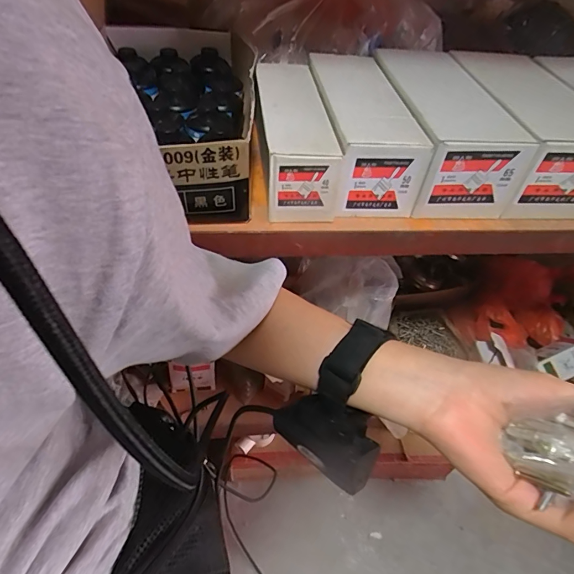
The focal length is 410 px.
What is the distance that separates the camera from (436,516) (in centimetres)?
87.4

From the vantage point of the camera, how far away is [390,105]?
40.7cm

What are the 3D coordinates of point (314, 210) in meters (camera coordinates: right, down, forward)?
(0.025, -0.070, 0.379)

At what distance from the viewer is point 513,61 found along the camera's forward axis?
503 mm

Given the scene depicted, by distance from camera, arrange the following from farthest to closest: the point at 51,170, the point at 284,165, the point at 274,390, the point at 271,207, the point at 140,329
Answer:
1. the point at 274,390
2. the point at 271,207
3. the point at 284,165
4. the point at 140,329
5. the point at 51,170

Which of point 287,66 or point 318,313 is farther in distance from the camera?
point 287,66

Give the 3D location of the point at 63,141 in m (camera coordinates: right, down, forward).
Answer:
(-0.068, -0.044, 0.125)

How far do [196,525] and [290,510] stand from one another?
1.942ft

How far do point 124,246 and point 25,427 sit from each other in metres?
0.105

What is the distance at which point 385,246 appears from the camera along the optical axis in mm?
385

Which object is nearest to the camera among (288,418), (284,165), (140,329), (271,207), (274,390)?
(140,329)

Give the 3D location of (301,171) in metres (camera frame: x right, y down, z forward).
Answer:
(0.012, -0.098, 0.346)

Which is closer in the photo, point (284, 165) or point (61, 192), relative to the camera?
point (61, 192)

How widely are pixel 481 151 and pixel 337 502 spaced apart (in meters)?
0.788

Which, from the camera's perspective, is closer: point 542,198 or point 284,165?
point 284,165

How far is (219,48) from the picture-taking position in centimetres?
49.8

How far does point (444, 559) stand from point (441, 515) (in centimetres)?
8.0

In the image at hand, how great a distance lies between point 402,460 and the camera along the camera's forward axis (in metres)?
0.861

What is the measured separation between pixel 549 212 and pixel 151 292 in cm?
41.7

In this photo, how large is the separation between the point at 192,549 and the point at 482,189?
1.336 ft

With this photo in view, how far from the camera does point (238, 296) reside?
26.1 cm

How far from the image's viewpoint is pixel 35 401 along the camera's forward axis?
164 millimetres

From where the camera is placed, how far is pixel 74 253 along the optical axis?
5.55 inches
